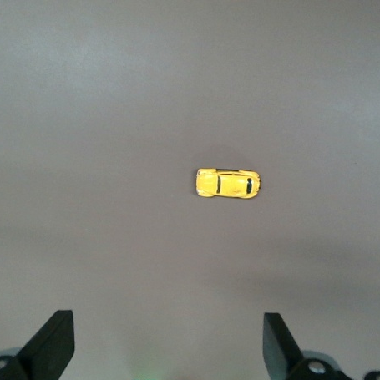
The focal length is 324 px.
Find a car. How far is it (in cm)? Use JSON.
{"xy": [228, 182], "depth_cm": 52.4}
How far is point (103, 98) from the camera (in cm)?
54.2
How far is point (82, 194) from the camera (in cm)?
57.7
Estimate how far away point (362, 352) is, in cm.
60.9
